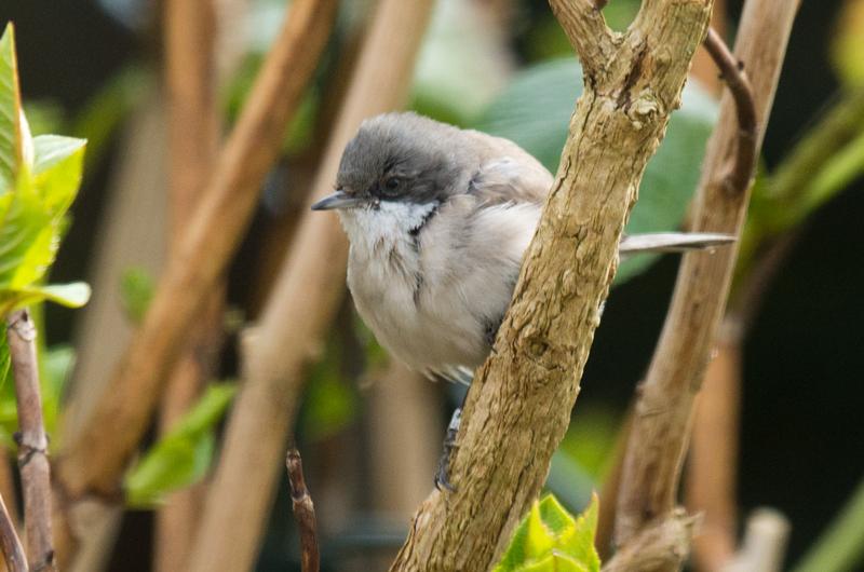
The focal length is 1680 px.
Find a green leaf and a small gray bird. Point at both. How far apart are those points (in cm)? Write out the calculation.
Green leaf: at (551, 121), depth ≈ 48.9 cm
Small gray bird: at (445, 236), depth ≈ 47.9 cm
Offset across the image ≈ 4.6 cm
Depth offset = 48.9 - 47.9 = 1.0 cm
Distance = √(offset across the image² + depth offset²) = √(4.6² + 1.0²) = 4.7 cm
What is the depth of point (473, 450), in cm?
36.8
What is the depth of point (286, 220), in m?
0.614
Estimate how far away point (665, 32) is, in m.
0.342
